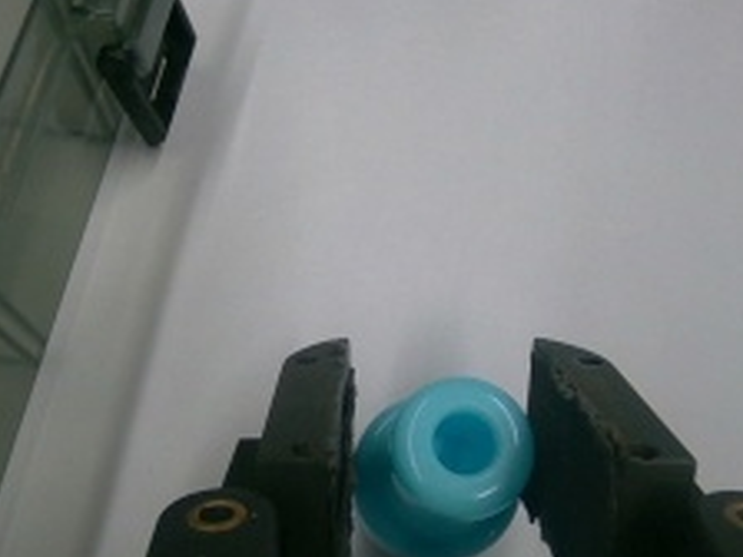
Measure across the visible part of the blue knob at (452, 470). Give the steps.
Actual size ≈ 1.9 cm
Edges: (359, 470), (529, 470)
Size in the image = 529 - 359 = 170 px
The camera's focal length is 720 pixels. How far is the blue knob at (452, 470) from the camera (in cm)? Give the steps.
Depth = focal length × actual size / size in the image = 720 × 1.9 / 170 = 8.0 cm
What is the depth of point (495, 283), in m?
0.144
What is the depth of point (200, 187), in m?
0.147
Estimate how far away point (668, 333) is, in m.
0.143
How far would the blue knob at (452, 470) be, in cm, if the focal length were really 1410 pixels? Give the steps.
Depth = focal length × actual size / size in the image = 1410 × 1.9 / 170 = 15.8 cm
